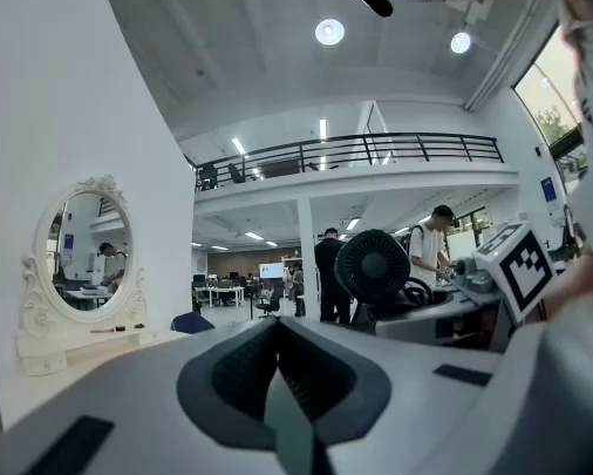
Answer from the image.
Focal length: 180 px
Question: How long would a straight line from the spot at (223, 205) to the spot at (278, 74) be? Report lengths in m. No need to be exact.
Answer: 3.11 meters

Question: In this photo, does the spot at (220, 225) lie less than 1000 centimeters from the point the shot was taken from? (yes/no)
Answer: Yes

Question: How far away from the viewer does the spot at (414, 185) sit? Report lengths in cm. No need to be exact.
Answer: 298 centimeters

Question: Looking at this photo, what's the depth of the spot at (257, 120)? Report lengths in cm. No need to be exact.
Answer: 401 centimeters

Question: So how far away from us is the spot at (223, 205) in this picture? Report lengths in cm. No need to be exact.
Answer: 328 centimeters

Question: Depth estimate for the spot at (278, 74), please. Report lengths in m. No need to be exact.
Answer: 2.92 meters

